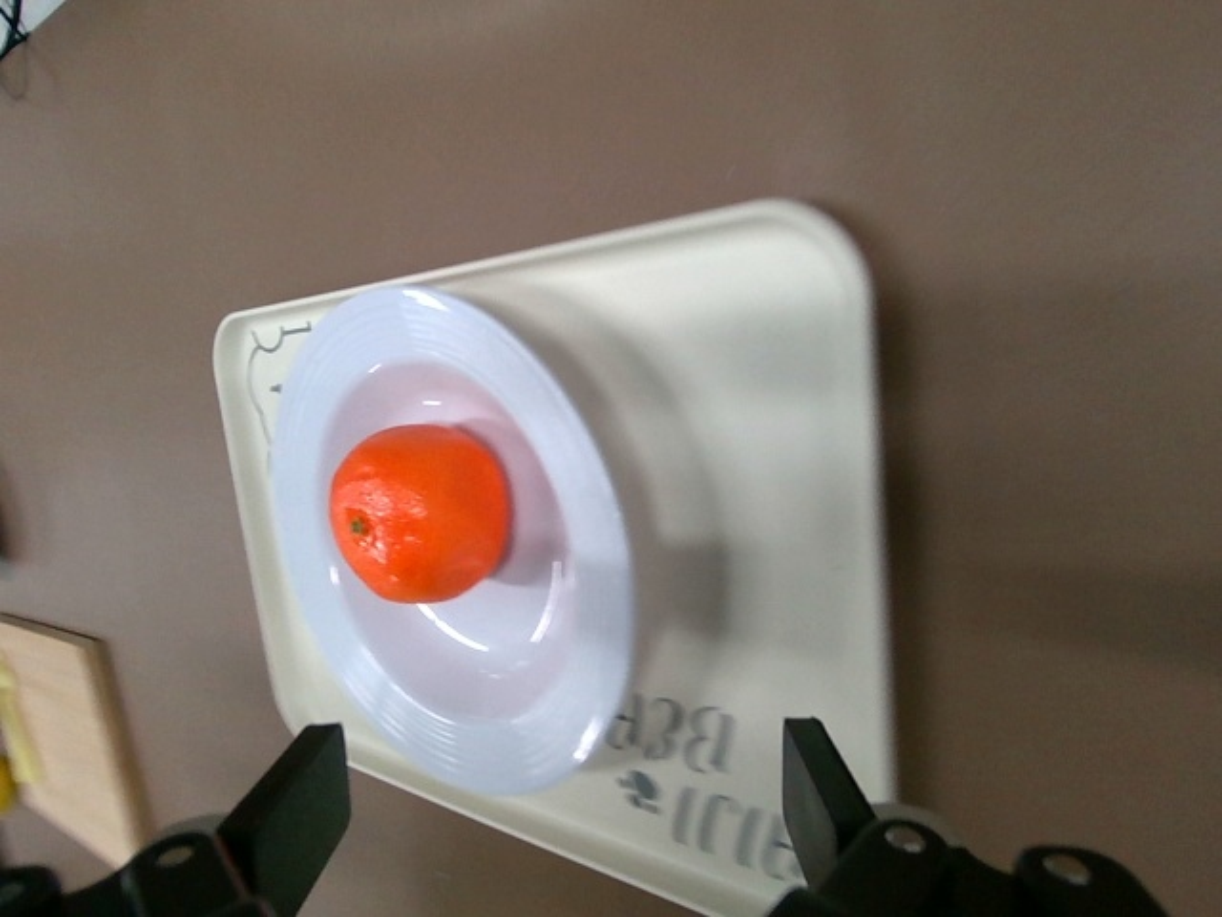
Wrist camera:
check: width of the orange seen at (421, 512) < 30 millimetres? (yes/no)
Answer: no
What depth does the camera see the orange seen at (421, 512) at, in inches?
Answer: Approximately 11.2 inches.
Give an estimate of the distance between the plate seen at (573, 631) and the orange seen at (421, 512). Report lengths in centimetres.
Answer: Looks like 8.1 centimetres.
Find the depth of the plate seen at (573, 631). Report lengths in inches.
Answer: 12.2 inches.
